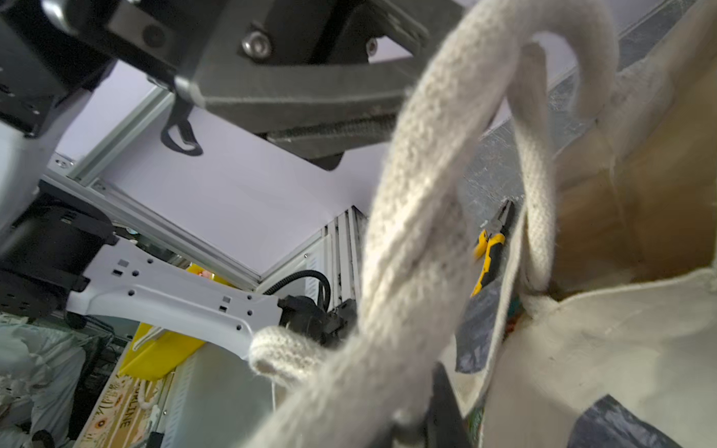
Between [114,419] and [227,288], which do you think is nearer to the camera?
[227,288]

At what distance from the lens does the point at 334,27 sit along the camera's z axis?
0.111m

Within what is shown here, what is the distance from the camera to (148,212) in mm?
728

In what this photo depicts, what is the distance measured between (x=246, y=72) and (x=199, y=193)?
0.670 meters

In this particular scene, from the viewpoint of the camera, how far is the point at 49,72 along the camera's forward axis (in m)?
0.167

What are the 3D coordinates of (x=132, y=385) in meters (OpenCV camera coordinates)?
(-0.645, 0.430, 1.159)

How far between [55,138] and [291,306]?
11.29 inches

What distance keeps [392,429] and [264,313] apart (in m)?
0.390

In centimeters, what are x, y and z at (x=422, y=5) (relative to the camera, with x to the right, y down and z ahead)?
(1.6, -5.1, 8.0)

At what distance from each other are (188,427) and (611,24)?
86.8 centimetres

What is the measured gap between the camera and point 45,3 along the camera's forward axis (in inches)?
3.72

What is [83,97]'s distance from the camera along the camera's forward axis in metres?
0.198

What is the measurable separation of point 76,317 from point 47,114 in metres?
0.258

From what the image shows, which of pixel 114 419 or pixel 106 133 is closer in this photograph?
pixel 106 133

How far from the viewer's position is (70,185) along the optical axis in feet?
2.157

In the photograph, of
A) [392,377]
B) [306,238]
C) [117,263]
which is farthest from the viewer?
[306,238]

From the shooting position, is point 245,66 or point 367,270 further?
point 245,66

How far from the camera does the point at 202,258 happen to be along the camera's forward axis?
78.4cm

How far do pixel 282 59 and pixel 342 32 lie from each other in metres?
0.024

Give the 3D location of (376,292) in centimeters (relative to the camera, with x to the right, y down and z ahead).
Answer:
(0.4, 1.2, 6.8)

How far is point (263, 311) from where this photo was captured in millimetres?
439

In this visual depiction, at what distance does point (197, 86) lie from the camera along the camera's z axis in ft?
0.334

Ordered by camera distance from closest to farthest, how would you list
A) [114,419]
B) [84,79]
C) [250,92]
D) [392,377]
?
[392,377] → [250,92] → [84,79] → [114,419]
